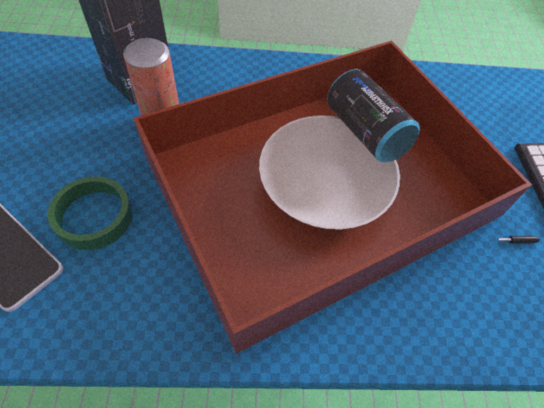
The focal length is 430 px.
distance from the plug at 520,239 to the can at 372,116?
Answer:
around 25.5 centimetres
I want the one farther from the camera, point 308,403 or the can at 372,116.
Answer:
point 308,403
Point 409,174 and point 525,164: distance?
Answer:
around 18.0 centimetres
Measure the straight-line distance from point 535,167 to point 311,88.
Answer:
around 34.8 centimetres
the depth at the plug at 520,239?
Answer:
around 54.8 centimetres
What distance separates point 87,181 from the camera?
Answer:
around 55.3 centimetres
At what distance from the camera does point 409,174 appear?
Answer:
around 60.7 centimetres
Where along the depth axis is point 535,167, counting from the camera?
Answer:
around 61.0 centimetres
